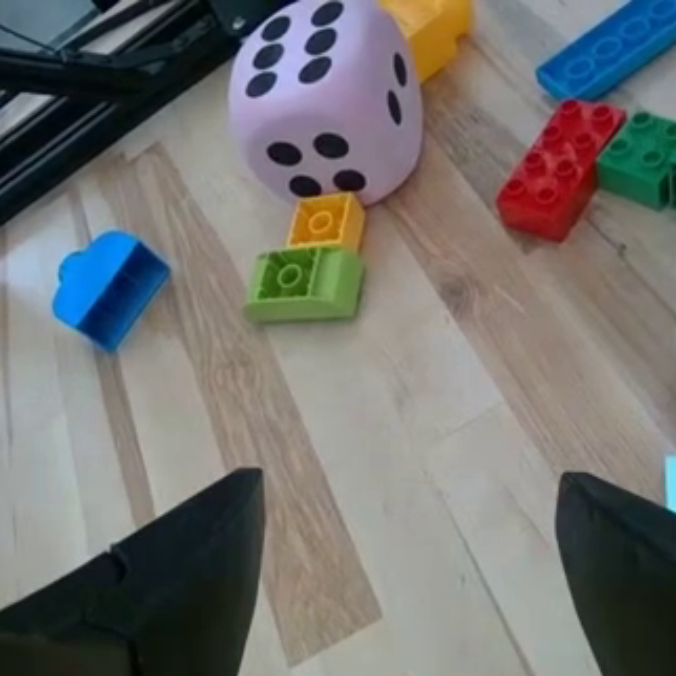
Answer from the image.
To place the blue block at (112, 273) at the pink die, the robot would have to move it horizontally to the right in the image.
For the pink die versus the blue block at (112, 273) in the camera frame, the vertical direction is up.
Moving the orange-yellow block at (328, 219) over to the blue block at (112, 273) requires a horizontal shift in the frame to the left.
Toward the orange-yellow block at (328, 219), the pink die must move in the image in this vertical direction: down.
